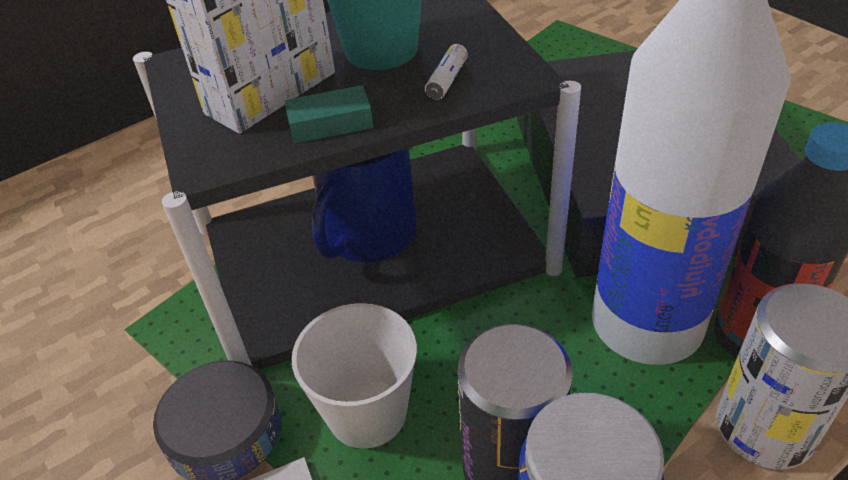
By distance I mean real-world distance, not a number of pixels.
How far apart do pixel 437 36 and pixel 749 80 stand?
245 millimetres

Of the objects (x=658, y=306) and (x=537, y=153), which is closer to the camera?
(x=658, y=306)

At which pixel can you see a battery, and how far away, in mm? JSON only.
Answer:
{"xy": [446, 72], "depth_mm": 506}

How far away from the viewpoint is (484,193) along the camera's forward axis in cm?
69.6

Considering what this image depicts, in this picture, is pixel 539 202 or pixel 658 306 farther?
pixel 539 202

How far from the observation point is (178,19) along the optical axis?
0.455 meters

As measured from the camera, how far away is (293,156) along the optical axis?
1.551 ft

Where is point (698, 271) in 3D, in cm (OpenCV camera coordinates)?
(18.2, 2.1, 49.2)

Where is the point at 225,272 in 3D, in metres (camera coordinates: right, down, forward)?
(-0.172, 0.028, 0.645)

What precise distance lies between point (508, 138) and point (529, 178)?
0.066 metres

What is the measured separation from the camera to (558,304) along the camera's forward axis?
0.613 metres

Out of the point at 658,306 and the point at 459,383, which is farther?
the point at 658,306

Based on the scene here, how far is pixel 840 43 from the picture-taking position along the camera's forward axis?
859mm

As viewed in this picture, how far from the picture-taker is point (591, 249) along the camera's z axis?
608mm

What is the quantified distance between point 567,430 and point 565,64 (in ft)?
1.503

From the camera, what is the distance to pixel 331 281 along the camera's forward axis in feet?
2.065

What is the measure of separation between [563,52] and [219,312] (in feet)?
1.799

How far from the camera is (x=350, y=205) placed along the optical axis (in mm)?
596

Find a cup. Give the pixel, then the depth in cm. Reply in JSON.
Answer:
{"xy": [357, 371], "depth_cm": 56.1}
